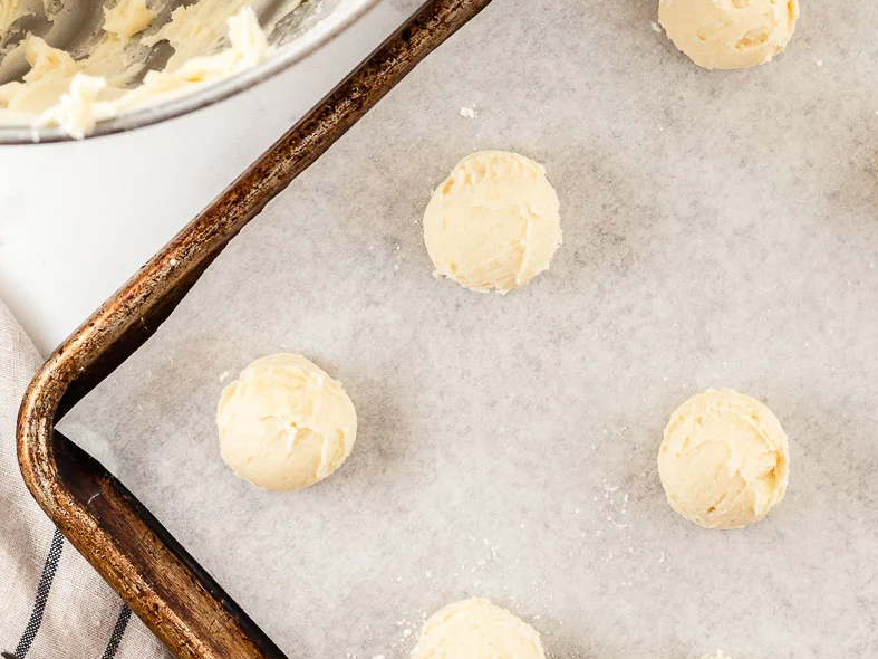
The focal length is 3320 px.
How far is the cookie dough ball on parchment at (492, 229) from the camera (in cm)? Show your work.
Opposite edges: (492, 150), (492, 290)
Real span ~ 3.9 cm
Span in the image = 290 - 150 = 140 px
Distance from the camera = focal length * real span / span in the image = 3320 * 3.9 / 140 = 92.5 cm
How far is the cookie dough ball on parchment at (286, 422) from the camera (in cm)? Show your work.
Opposite edges: (216, 421), (356, 421)
Real span ~ 3.8 cm
Span in the image = 356 - 216 = 140 px
Distance from the camera = focal length * real span / span in the image = 3320 * 3.8 / 140 = 90.1 cm
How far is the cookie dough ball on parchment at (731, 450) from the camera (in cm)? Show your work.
Opposite edges: (722, 389), (722, 527)
Real span ~ 3.8 cm
Span in the image = 527 - 389 = 138 px
Distance from the camera = focal length * real span / span in the image = 3320 * 3.8 / 138 = 91.4 cm
